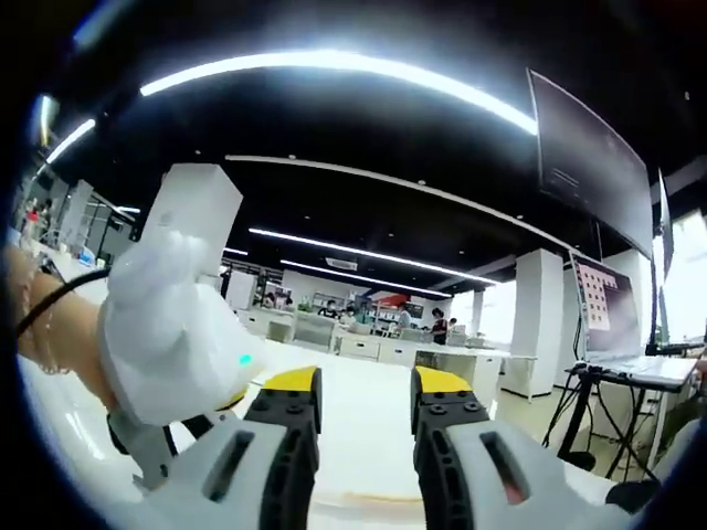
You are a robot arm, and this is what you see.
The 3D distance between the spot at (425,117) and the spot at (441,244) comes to 273 cm.
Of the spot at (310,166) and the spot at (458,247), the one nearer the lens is the spot at (310,166).
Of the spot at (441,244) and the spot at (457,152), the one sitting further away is the spot at (441,244).
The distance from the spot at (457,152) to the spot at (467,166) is 23 cm.
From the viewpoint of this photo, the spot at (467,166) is 227 cm away.
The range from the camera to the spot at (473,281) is 486 cm.
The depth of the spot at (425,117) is 181 cm.
